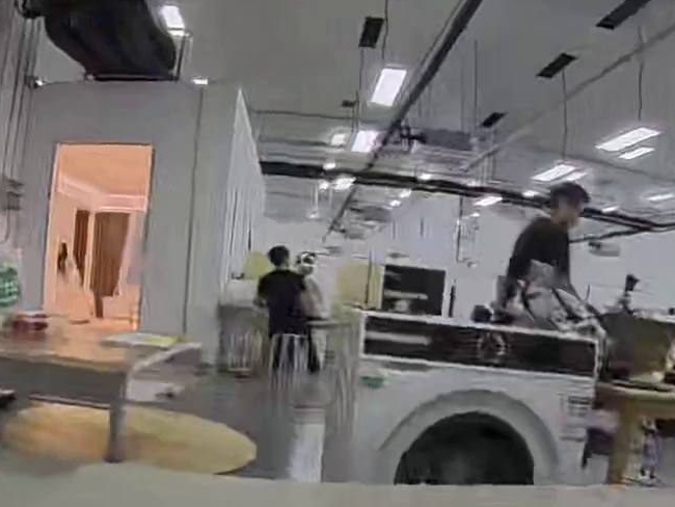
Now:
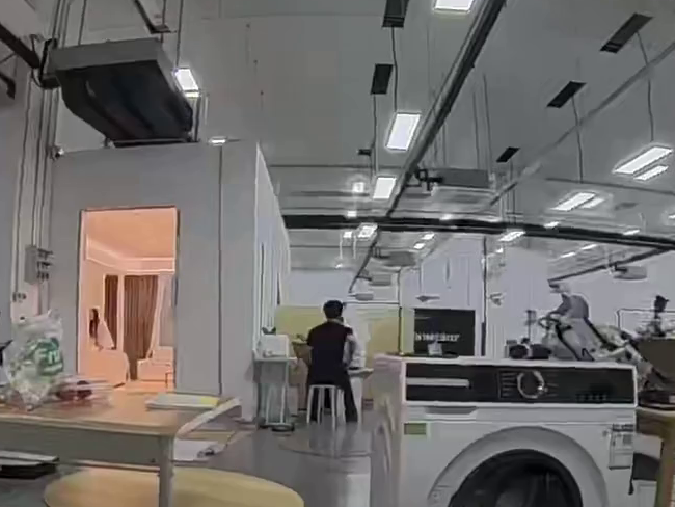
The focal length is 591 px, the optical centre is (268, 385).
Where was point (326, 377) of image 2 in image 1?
[290, 326]
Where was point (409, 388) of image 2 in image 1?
[368, 342]
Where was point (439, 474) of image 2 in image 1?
[393, 429]
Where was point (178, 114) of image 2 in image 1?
[161, 52]
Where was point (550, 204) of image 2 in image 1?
[530, 173]
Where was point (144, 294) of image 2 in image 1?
[114, 231]
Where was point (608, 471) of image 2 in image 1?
[561, 441]
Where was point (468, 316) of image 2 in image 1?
[438, 276]
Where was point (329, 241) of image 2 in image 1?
[305, 190]
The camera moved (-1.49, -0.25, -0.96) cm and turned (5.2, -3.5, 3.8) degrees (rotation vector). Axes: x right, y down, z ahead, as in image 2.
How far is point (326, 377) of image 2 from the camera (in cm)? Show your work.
Same point in image 1: (290, 326)
Lens distortion: small
Without the rotation = (290, 326) rotated by (-5.2, 3.5, -3.8) degrees = (324, 377)
Disparity in x = 324 − 326 = -2 px, too small to triangulate
Estimated depth ≈ 606.2 cm
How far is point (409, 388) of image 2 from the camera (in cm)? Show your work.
Same point in image 1: (368, 342)
Lens distortion: small
Without the rotation = (368, 342) rotated by (-5.2, 3.5, -3.8) degrees = (404, 388)
Disparity in x = 404 − 409 = -5 px, too small to triangulate
Estimated depth ≈ 127.6 cm
